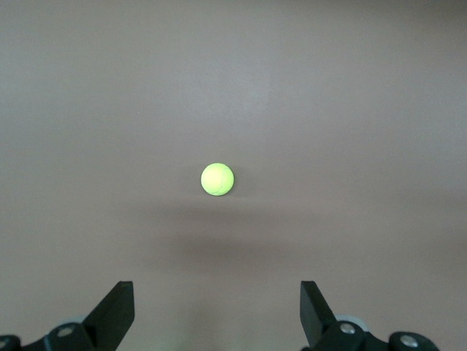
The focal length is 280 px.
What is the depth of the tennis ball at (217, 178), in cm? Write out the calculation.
True size: about 6.5 cm
Edge pixels: (217, 163), (217, 195)
Apparent size = 195 - 163 = 32 px
Distance = focal length * true size / apparent size = 280 * 6.5 / 32 = 56.9 cm
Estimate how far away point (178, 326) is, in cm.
65.5
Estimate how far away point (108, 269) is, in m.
0.639
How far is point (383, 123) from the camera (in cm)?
59.2
